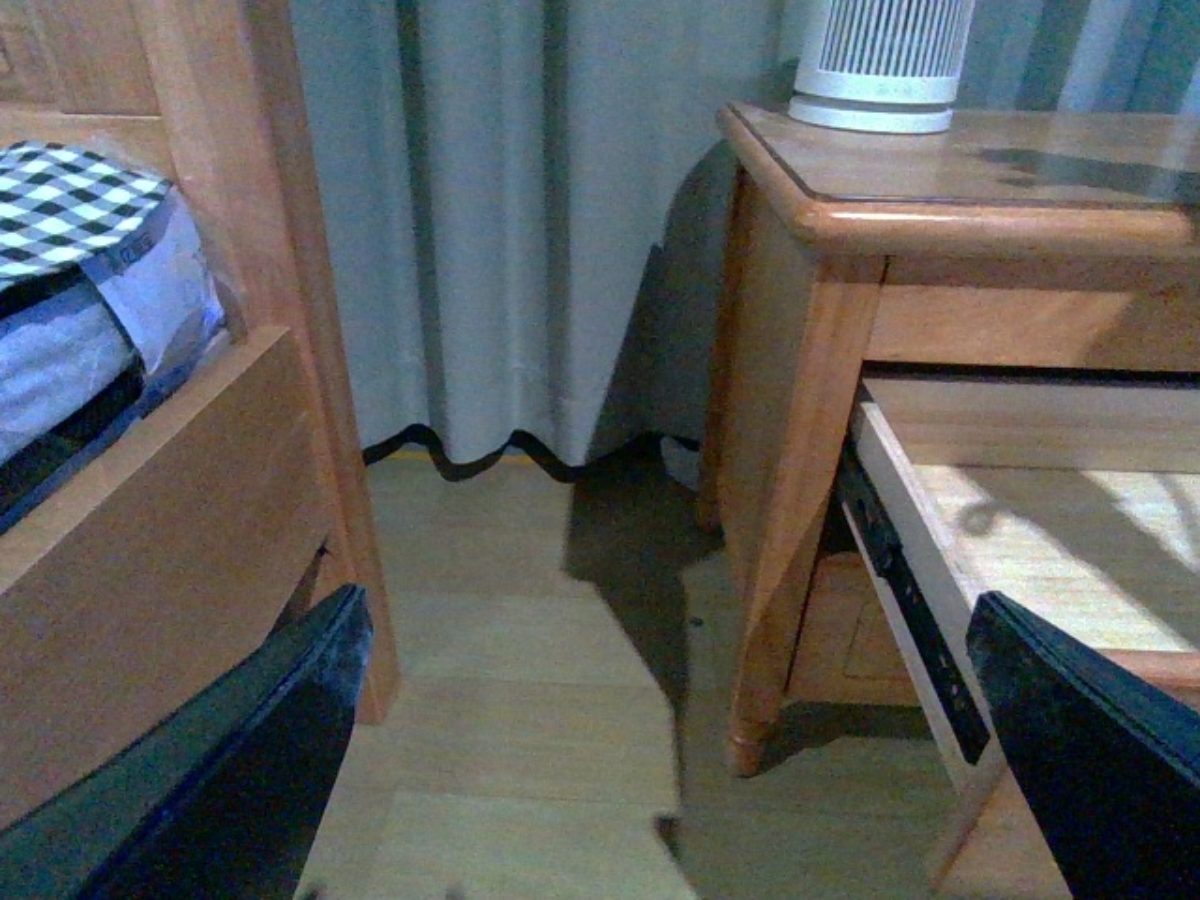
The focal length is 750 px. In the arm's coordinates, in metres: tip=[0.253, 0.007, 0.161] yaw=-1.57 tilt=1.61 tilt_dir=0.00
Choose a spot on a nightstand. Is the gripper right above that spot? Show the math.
Nightstand: at (825, 209)
Where the gripper would land: below the image
Gap right in the image: about 0.105 m
Gap up in the image: about 0.312 m
Image right, in the arm's axes = (cos(yaw), sin(yaw)) = (cos(-1.57), sin(-1.57)) = (0.001, -1.000)
Image up, in the arm's axes = (-sin(yaw), cos(yaw)) = (1.000, 0.001)
Move = gap right * image right + gap up * image up = 0.105 * (0.001, -1.000) + 0.312 * (1.000, 0.001) = (0.312, -0.105) m
Goal = tip + move = (0.253, 0.007) + (0.312, -0.105) = (0.565, -0.098) m
Distance to move = sqrt(0.312^2 + (-0.105)^2) = 0.329 m
Lined up (within 0.02 m)? 0.329 >= 0.02, so no
